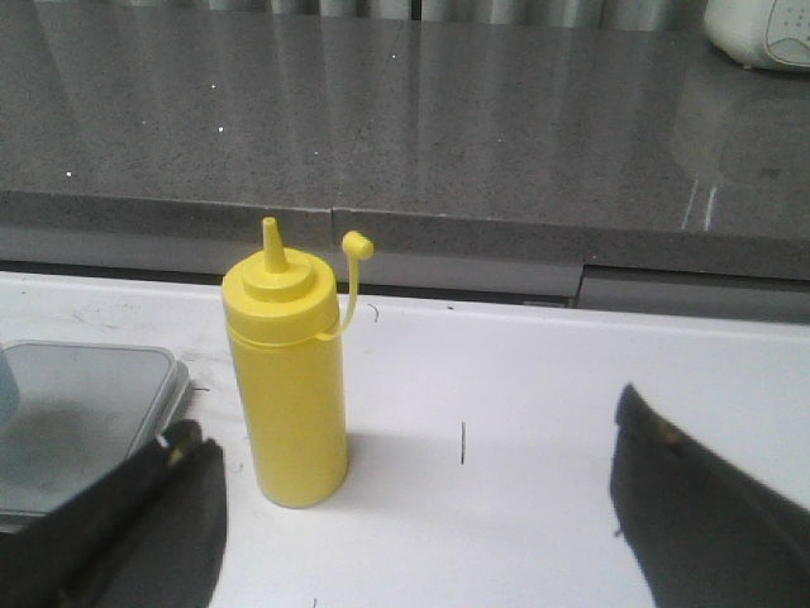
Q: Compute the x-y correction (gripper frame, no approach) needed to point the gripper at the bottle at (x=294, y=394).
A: 6.3 centimeters to the left, then 10.2 centimeters down.
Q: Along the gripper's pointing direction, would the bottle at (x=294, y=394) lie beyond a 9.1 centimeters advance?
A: Yes.
